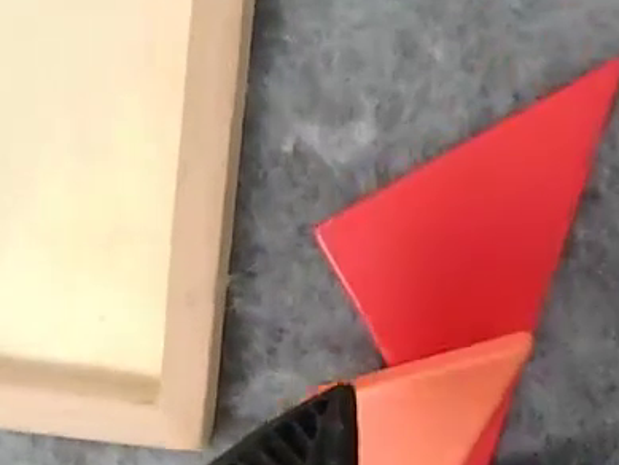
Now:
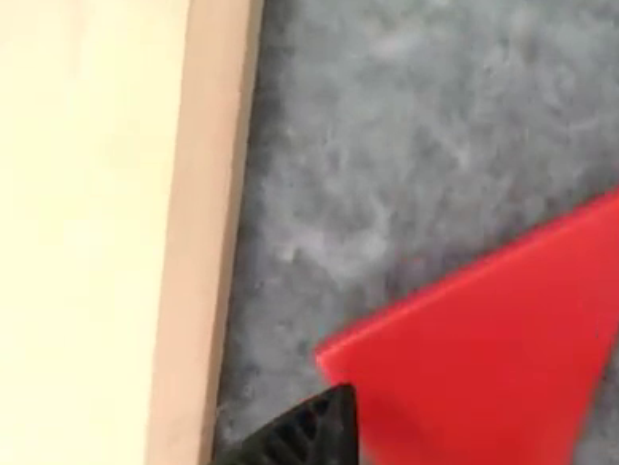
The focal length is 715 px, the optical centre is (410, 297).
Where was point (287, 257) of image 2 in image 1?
[287, 148]
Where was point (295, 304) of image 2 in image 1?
[295, 191]
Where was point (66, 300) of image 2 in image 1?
[96, 188]
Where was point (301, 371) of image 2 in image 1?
[302, 252]
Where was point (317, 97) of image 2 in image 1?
[311, 5]
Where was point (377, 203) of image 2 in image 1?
[366, 97]
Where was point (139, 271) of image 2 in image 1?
[159, 162]
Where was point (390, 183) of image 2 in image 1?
[376, 80]
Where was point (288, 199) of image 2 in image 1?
[287, 96]
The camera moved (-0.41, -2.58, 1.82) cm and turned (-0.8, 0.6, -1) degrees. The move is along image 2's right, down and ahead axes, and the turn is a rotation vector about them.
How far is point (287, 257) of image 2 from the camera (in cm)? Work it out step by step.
In image 1: (287, 148)
Lens distortion: small
Corrected for the turn = (287, 148) rotated by (0.8, -0.6, 1) degrees = (282, 135)
Disparity in y = 135 - 257 = -122 px
Pixels from centre = 135 - 297 = -162 px
Depth = (focal length · move down - pixels from centre · move ahead) / disparity = (715 · (-2.58) - (-162) · 1.82) / (-122) = (-1844.7 - (-294.84)) / (-122) = -1549.86 / (-122) = 12.7 cm
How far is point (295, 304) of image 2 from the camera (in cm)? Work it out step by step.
In image 1: (295, 191)
Lens distortion: small
Corrected for the turn = (295, 191) rotated by (0.8, -0.6, 1) degrees = (289, 179)
Disparity in y = 179 - 304 = -125 px
Pixels from centre = 179 - 297 = -118 px
Depth = (focal length · move down - pixels from centre · move ahead) / disparity = (715 · (-2.58) - (-118) · 1.82) / (-125) = (-1844.7 - (-214.76)) / (-125) = -1629.94 / (-125) = 13.0 cm
